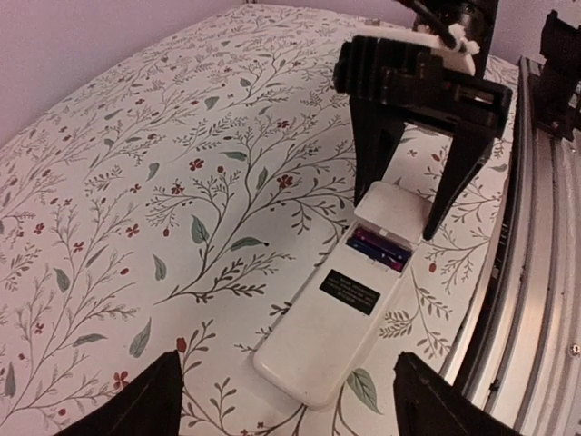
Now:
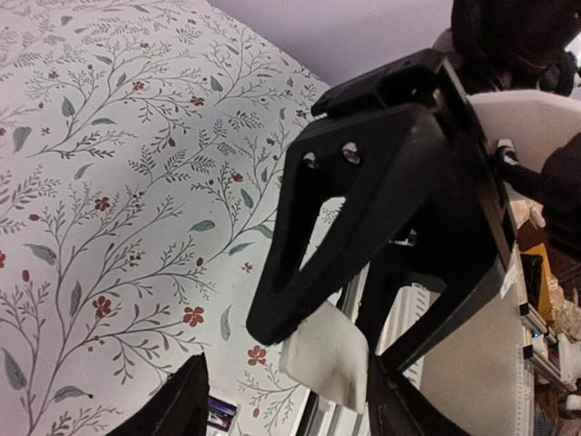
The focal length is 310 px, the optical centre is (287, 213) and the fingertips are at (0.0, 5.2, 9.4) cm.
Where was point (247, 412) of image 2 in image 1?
[423, 266]
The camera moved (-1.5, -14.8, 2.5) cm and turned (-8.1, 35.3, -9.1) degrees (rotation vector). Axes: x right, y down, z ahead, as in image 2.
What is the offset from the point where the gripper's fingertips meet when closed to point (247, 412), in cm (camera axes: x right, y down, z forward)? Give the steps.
Match in image 1: (423, 266)
Lens distortion: too large to triangulate
Depth ~ 21.2 cm
Right of the camera ~ -3.2 cm
Down from the camera ~ 15.9 cm
From the fingertips = (right, down, depth) - fingertips = (-3.2, 15.9, 21.2) - (0.0, 5.2, 9.4) = (-3.2, 10.7, 11.8) cm
Between the fingers? no
